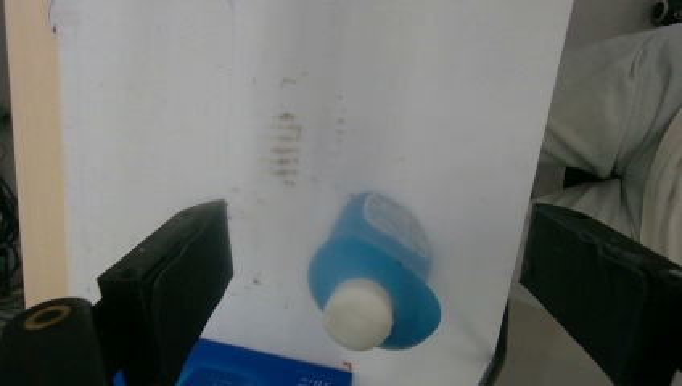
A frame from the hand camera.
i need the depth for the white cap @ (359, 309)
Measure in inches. The camera is separated from the white cap @ (359, 309) by 6.2 in.
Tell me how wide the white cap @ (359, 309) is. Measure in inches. The white cap @ (359, 309) measures 1.2 in across.
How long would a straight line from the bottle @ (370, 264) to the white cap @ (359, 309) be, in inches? The segment joining the bottle @ (370, 264) and the white cap @ (359, 309) has a length of 1.2 in.
